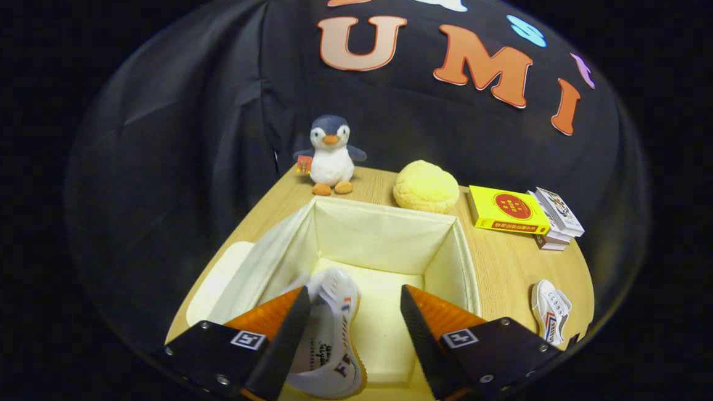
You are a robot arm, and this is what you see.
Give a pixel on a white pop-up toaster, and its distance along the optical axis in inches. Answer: The camera can't see the white pop-up toaster from here.
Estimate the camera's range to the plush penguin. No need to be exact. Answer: Roughly 19 inches from the viewpoint.
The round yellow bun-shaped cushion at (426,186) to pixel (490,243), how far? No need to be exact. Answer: Roughly 10 inches in a straight line.
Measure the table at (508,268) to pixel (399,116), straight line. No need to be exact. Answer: roughly 25 inches
